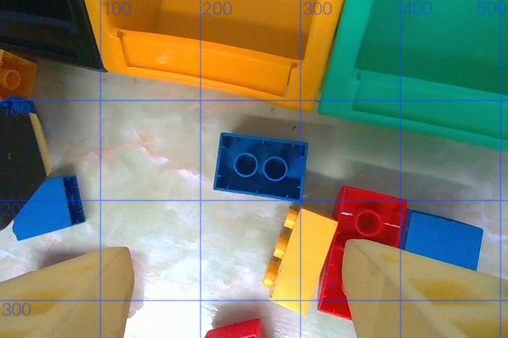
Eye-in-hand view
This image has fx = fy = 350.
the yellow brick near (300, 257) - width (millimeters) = 23
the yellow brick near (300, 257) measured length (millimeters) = 47
